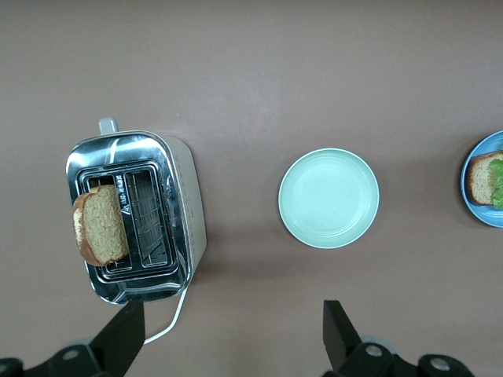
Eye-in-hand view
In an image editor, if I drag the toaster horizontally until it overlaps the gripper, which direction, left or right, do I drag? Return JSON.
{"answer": "right"}
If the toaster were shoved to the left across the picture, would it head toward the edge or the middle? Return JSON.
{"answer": "the edge"}
